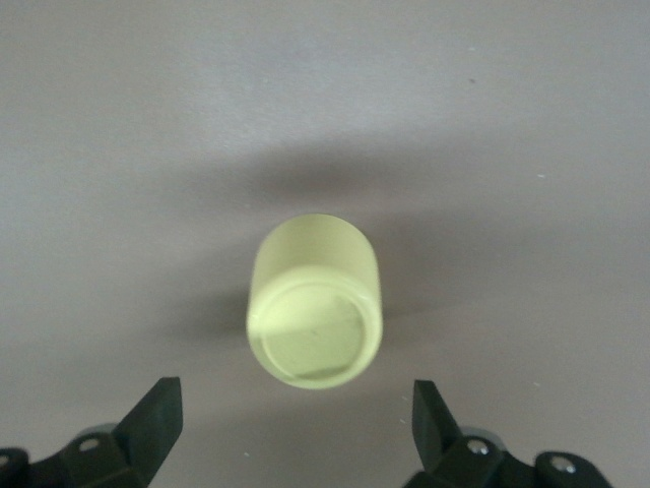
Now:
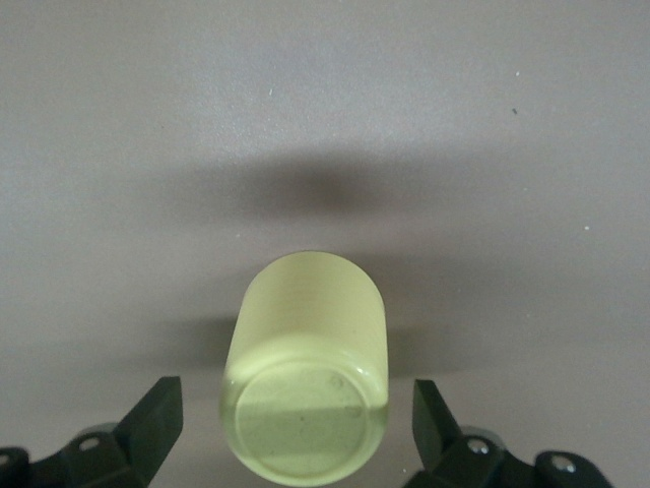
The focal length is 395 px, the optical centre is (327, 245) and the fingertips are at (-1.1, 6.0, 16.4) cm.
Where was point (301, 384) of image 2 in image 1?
[310, 304]
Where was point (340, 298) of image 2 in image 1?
[338, 245]
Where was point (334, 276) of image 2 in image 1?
[332, 228]
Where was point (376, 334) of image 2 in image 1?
[370, 271]
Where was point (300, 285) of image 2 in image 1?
[303, 237]
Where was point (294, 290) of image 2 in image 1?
[299, 241]
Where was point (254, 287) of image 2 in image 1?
[264, 244]
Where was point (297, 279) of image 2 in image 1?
[300, 234]
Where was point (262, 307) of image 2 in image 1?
[273, 256]
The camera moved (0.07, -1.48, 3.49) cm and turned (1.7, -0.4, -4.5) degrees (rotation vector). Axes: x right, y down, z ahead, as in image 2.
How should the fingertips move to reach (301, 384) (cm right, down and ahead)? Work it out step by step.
In image 1: (310, 304)
Lens distortion: small
Corrected for the turn = (310, 304) rotated by (-1.7, 0.4, 4.5) degrees = (308, 315)
Disparity in y = 315 − 384 = -69 px
Pixels from centre = 315 − 245 = 70 px
Depth = (focal length × move down − pixels from centre × move ahead) ÷ disparity = (395 × (-1.48) − 70 × 3.49) ÷ (-69) = (-584.6 − 244.3) ÷ (-69) = -828.9 ÷ (-69) = 12.0 cm
Right of the camera = (x − centre x) × depth ÷ focal length = (301 − 327) × 12.0 ÷ 395 = -0.8 cm
Down from the camera = (y − centre y) × depth ÷ focal length = (384 − 245) × 12.0 ÷ 395 = 4.2 cm
From the fingertips = (right, down, depth) − fingertips = (-0.8, 4.2, 12.0) − (-1.1, 6.0, 16.4) = (0.3, -1.8, -4.4) cm
Is that point where the fingertips would close? no
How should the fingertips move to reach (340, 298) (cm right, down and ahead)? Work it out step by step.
In image 1: (338, 245)
Lens distortion: small
Corrected for the turn = (338, 245) rotated by (-1.7, 0.4, 4.5) degrees = (340, 258)
Disparity in y = 258 − 298 = -40 px
Pixels from centre = 258 − 245 = 13 px
Depth = (focal length × move down − pixels from centre × move ahead) ÷ disparity = (395 × (-1.48) − 13 × 3.49) ÷ (-40) = (-584.6 − 45.37) ÷ (-40) = -629.97 ÷ (-40) = 15.7 cm
Right of the camera = (x − centre x) × depth ÷ focal length = (340 − 327) × 15.7 ÷ 395 = 0.5 cm
Down from the camera = (y − centre y) × depth ÷ focal length = (298 − 245) × 15.7 ÷ 395 = 2.1 cm
From the fingertips = (right, down, depth) − fingertips = (0.5, 2.1, 15.7) − (-1.1, 6.0, 16.4) = (1.6, -3.9, -0.7) cm
Is that point where the fingertips would close? no
